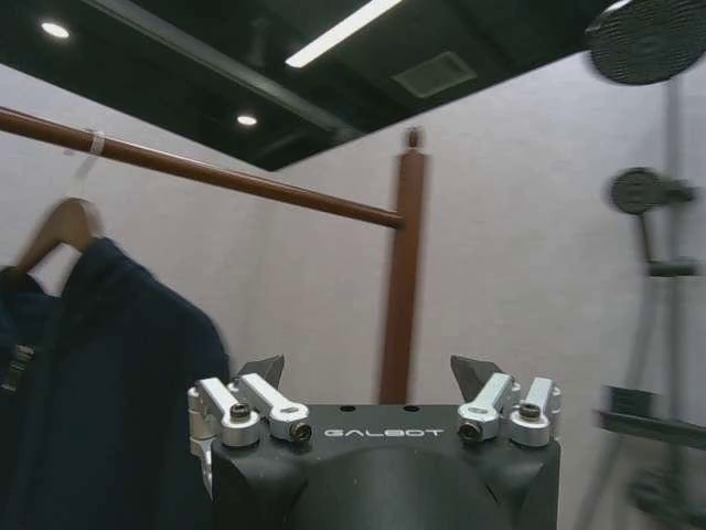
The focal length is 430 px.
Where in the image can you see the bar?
(254, 182)

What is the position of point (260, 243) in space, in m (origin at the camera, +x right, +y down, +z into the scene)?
(-0.528, -0.148, 2.617)

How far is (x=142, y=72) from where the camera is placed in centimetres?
428.9

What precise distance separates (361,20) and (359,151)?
6.021 feet

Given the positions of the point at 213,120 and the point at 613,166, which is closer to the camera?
the point at 613,166

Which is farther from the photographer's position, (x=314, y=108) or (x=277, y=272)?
(x=314, y=108)

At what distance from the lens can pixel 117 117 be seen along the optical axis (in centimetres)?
188.8

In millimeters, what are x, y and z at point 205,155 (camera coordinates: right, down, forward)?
(-735, -583, 2224)

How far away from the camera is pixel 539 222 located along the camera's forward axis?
1346mm

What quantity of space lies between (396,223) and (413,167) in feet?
0.304

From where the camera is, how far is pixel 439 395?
1476mm

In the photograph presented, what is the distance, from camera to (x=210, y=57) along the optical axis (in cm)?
387.3

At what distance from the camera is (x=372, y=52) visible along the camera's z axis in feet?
12.900

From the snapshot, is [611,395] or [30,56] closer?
[611,395]

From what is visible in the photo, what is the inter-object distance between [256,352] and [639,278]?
6.052 ft

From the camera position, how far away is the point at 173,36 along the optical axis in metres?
3.681

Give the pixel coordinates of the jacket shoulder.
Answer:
[166, 306]

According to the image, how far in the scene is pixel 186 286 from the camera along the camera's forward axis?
230.2 centimetres

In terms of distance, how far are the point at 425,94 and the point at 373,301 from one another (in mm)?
3203
